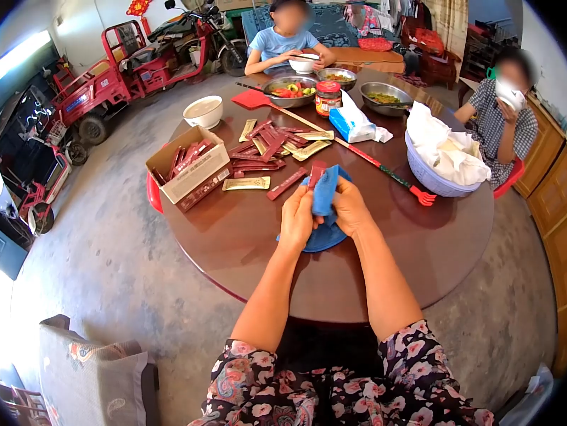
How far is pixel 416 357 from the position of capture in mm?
211

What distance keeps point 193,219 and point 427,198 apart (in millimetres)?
571

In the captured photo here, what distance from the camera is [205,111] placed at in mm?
600

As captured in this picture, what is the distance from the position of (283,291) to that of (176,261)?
3.156 feet

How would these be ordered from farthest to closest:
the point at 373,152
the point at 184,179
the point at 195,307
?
the point at 195,307
the point at 373,152
the point at 184,179

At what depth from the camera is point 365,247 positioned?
1.125ft

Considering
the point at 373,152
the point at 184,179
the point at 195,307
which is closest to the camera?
the point at 184,179

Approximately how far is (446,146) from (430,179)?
0.283 ft

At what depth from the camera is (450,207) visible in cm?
46.6

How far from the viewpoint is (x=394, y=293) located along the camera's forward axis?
0.959ft

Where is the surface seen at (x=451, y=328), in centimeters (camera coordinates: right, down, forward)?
(79.3, 53.1, 67.2)

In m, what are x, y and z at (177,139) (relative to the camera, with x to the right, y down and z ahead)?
(-0.270, -0.188, 0.482)

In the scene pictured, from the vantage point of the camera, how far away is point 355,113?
0.514m

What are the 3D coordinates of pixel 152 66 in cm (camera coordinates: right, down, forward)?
(-137.4, -157.4, 159.4)

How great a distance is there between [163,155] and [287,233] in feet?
1.210

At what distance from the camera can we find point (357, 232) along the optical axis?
1.147 ft

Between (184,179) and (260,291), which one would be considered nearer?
(260,291)

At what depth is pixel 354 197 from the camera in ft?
1.154

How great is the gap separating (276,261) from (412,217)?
0.413 meters

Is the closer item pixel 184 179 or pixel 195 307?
pixel 184 179

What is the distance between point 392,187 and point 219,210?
1.566 feet

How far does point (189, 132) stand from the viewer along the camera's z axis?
49.5 cm

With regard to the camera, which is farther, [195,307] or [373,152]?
[195,307]
